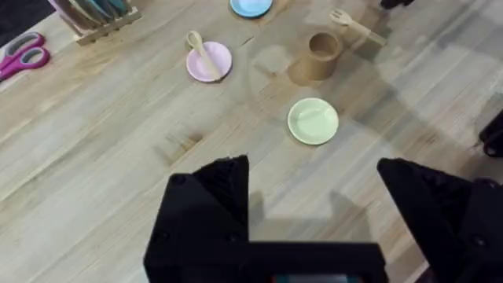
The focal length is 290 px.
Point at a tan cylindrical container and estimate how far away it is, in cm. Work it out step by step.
Location: (324, 48)
Edge pixels: (311, 78), (330, 33)
Size in the image = sqrt((330 - 311)^2 + (78 - 33)^2) = 49 px
Actual size ≈ 7.5 cm
Depth = focal length * actual size / size in the image = 290 * 7.5 / 49 = 44.4 cm
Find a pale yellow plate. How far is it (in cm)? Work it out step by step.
Location: (313, 118)
Edge pixels: (295, 103), (330, 138)
Size in the image = sqrt((330 - 295)^2 + (138 - 103)^2) = 49 px
Actual size ≈ 7.9 cm
Depth = focal length * actual size / size in the image = 290 * 7.9 / 49 = 46.8 cm
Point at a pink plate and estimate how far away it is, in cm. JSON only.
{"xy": [221, 55], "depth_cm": 50.2}
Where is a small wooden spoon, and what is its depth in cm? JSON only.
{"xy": [194, 39], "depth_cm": 51.4}
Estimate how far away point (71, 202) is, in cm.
44.6
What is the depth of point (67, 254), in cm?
42.3
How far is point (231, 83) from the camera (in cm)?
49.3
